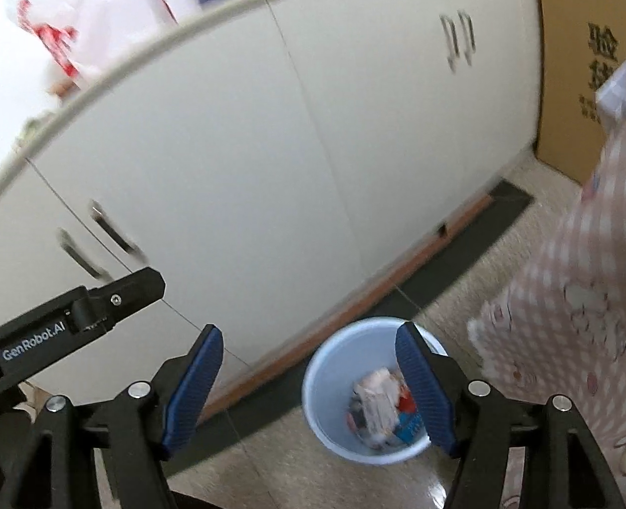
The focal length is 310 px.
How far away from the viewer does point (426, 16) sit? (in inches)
16.7 in
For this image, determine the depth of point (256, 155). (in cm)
44.4 cm
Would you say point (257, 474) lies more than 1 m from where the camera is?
no
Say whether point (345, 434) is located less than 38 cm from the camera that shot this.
no
